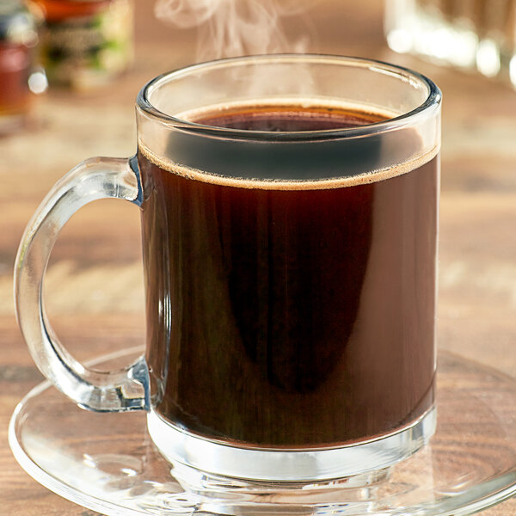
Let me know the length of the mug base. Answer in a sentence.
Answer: End to end, the mug base spans about 7.0 cm.
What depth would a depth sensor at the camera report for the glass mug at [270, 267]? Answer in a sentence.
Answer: The glass mug at [270, 267] sits 36.9 cm from the camera.
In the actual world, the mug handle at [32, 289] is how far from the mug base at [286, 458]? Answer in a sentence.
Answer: The mug handle at [32, 289] and the mug base at [286, 458] sit about 8.3 cm from each other.
